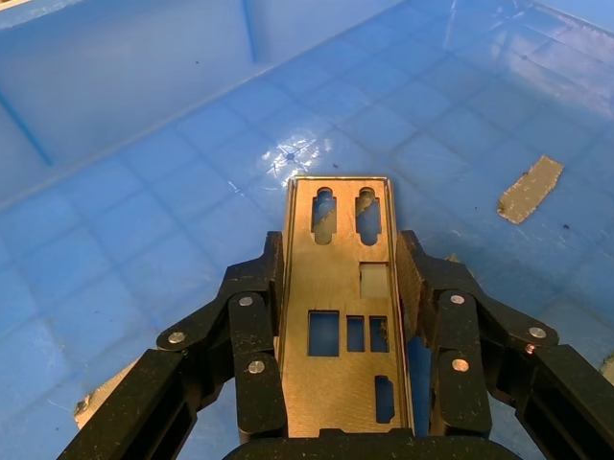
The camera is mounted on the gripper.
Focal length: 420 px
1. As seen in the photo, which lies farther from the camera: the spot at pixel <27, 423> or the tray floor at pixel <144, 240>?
The tray floor at pixel <144, 240>
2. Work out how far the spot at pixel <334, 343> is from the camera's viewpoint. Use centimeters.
About 17.5 centimeters
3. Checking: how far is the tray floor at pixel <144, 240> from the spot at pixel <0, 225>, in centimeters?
About 9.4 centimeters
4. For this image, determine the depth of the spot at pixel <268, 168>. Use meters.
About 0.249 meters
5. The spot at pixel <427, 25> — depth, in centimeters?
About 34.5 centimeters
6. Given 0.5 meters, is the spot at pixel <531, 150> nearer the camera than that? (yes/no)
Yes
